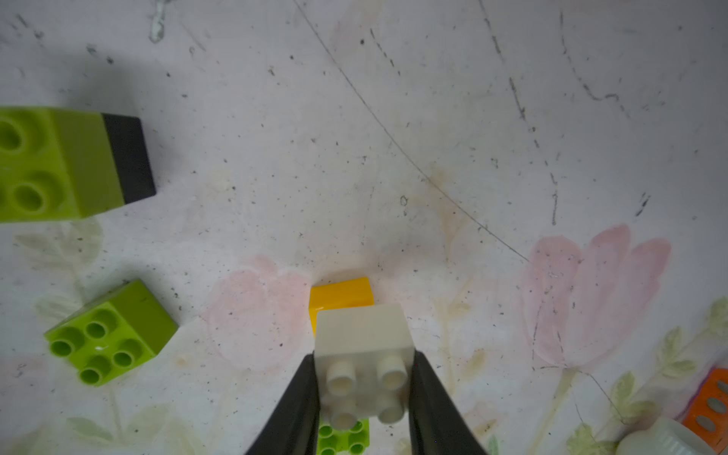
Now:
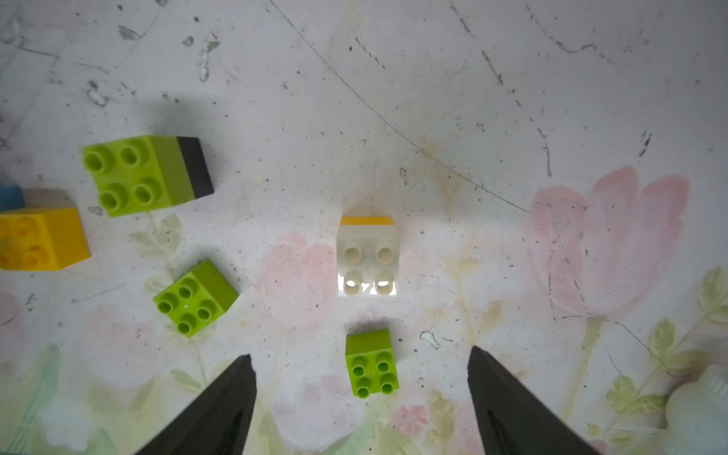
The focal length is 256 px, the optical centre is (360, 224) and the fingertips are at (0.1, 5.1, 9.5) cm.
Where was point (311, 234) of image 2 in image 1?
[284, 261]
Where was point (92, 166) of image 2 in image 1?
out of view
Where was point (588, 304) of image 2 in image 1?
[566, 355]
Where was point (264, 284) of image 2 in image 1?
[214, 316]
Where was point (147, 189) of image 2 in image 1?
[37, 190]
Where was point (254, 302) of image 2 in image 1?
[200, 337]
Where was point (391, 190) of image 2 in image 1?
[388, 220]
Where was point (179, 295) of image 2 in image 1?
[87, 334]
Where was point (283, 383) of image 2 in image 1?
[226, 432]
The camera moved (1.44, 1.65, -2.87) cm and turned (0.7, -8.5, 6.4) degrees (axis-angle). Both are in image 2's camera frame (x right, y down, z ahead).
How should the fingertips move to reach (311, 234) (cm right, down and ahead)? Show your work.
Same point in image 1: (284, 261)
Lens distortion: small
With the camera's turn undone = (284, 261) rotated by (-0.7, 8.5, -6.4) degrees = (328, 269)
Parallax in y = 269 − 234 = 35 px
Pixels from centre = 269 − 224 = 45 px
Depth = (focal length × move down − pixels from centre × move ahead) / parallax = (256 × 1.65 − 45 × (-2.87)) / 35 = (422.4 − (-129.15)) / 35 = 551.55 / 35 = 15.8 cm
Right of the camera = (x − centre x) × depth / focal length = (311 − 360) × 15.8 / 256 = -3.0 cm
Down from the camera = (y − centre y) × depth / focal length = (234 − 224) × 15.8 / 256 = 0.6 cm
Offset = (right, down, depth) − fingertips = (-3.0, 0.6, 15.8) − (0.1, 5.1, 9.5) = (-3.1, -4.5, 6.3) cm
Between the fingers? no
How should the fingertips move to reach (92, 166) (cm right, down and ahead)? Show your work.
Same point in image 1: out of view, so can't triangulate
Estimated depth ≈ 11.4 cm
Right of the camera ≈ -12.0 cm
Down from the camera ≈ -2.4 cm
Offset = (right, down, depth) − fingertips = (-12.0, -2.4, 11.4) − (0.1, 5.1, 9.5) = (-12.1, -7.5, 1.9) cm
Between the fingers? no
